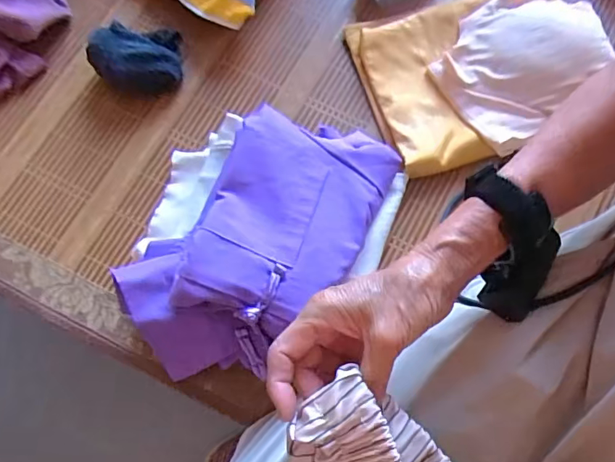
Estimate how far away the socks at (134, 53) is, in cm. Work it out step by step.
Edge pixels: (86, 59), (183, 59)
Real size ≈ 10.0 cm
Size in the image = 183 − 86 = 97 px
Focal length ≈ 480 px
Distance from the camera = focal length × real size ÷ size in the image = 480 × 10.0 ÷ 97 = 49.5 cm
